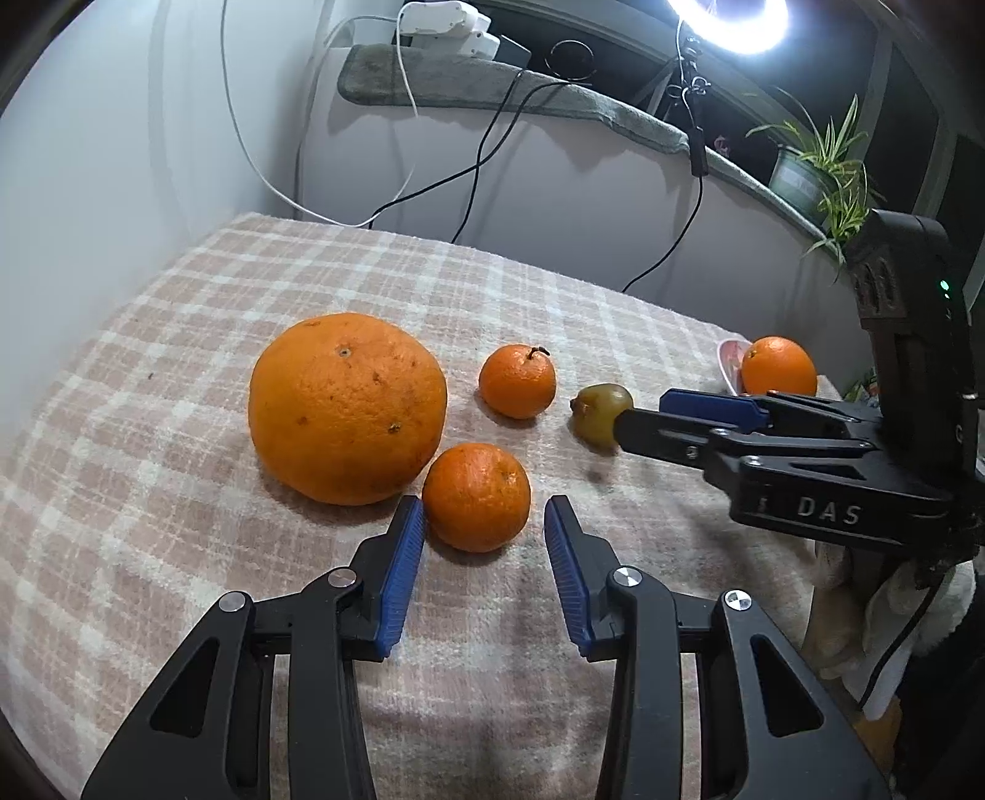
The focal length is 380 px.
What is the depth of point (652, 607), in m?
0.065
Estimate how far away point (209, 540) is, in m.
0.103
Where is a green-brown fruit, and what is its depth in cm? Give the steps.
Location: (596, 407)
Edges: (586, 442), (610, 383)
Span in pixels = sqrt((610 - 586)^2 + (442 - 383)^2) = 64 px
True span: about 3.2 cm
Depth = focal length * true span / span in pixels = 380 * 3.2 / 64 = 19.0 cm
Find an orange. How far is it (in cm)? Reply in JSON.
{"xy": [346, 396], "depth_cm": 10.7}
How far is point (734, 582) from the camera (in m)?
0.145
